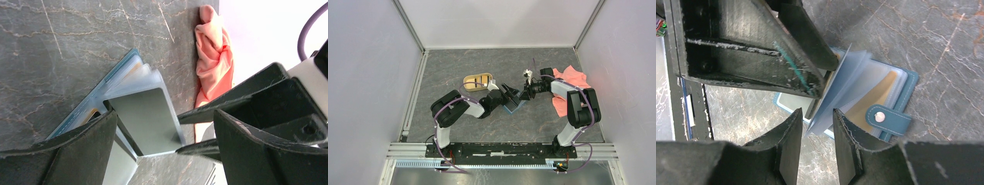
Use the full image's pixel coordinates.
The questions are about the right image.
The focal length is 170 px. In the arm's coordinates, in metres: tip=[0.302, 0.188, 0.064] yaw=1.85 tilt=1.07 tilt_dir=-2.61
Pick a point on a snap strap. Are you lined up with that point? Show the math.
Snap strap: at (888, 117)
Spot straight below the gripper: (838, 112)
Error right in the picture ≈ 0.058 m
Error up in the picture ≈ -0.005 m
Picture right, in the arm's axes = (cos(yaw), sin(yaw)) = (cos(1.85), sin(1.85)) = (-0.276, 0.961)
Picture up, in the arm's axes = (-sin(yaw), cos(yaw)) = (-0.961, -0.276)
Move = error right × picture right + error up × picture up = 0.058 × (-0.276, 0.961) + (-0.005) × (-0.961, -0.276) = (-0.011, 0.057) m
Goal = tip + move = (0.302, 0.188) + (-0.011, 0.057) = (0.291, 0.245) m
Length of the move = √((-0.011)² + 0.057²) = 0.058 m
Lined up (within 0.02 m)? 0.058 ≥ 0.02, so no
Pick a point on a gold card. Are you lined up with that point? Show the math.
Gold card: at (876, 96)
Spot straight below the gripper: (838, 112)
Error right in the picture ≈ 0.047 m
Error up in the picture ≈ 0.016 m
Picture right, in the arm's axes = (cos(yaw), sin(yaw)) = (cos(1.85), sin(1.85)) = (-0.276, 0.961)
Picture up, in the arm's axes = (-sin(yaw), cos(yaw)) = (-0.961, -0.276)
Move = error right × picture right + error up × picture up = 0.047 × (-0.276, 0.961) + 0.016 × (-0.961, -0.276) = (-0.028, 0.041) m
Goal = tip + move = (0.302, 0.188) + (-0.028, 0.041) = (0.274, 0.229) m
Length of the move = √((-0.028)² + 0.041²) = 0.050 m
Lined up (within 0.02 m)? 0.050 ≥ 0.02, so no
